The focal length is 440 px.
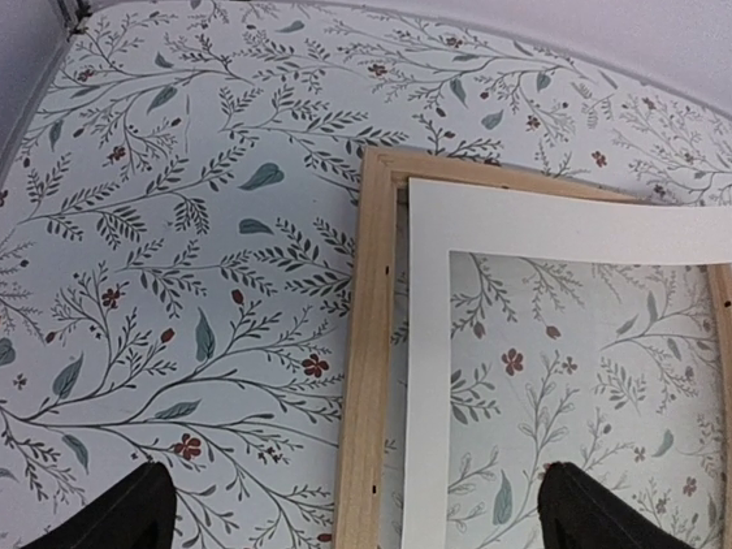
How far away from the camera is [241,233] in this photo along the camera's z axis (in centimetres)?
28.0

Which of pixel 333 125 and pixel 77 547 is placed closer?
pixel 77 547

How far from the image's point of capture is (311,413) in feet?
0.816

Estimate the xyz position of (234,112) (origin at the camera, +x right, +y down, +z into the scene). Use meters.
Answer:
(-0.100, -0.124, 0.314)

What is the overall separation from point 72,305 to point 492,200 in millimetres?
294

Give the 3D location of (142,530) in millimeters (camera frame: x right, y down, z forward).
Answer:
(-48, 55, 76)

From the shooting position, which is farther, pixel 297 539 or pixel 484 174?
pixel 484 174

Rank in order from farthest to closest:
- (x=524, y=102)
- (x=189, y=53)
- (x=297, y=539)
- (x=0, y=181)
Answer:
(x=524, y=102)
(x=189, y=53)
(x=0, y=181)
(x=297, y=539)

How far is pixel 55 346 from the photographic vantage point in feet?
0.770

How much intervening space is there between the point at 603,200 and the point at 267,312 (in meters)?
0.273

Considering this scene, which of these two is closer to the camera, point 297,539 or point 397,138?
point 297,539

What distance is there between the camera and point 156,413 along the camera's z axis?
9.19 inches

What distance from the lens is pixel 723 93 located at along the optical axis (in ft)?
1.399

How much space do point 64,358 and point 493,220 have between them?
0.991 ft

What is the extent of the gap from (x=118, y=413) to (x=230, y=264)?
11.7 centimetres

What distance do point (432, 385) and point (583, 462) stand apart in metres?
0.122

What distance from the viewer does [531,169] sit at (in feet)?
1.099

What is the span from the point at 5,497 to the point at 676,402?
48.7cm

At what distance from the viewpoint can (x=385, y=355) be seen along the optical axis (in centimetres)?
24.7

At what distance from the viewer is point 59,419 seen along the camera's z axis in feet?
0.721

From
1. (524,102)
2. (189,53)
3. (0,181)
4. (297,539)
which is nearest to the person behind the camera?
(297,539)

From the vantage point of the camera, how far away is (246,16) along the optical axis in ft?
1.168

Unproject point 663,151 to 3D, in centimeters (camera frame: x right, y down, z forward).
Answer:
(31.1, -12.7, 37.9)
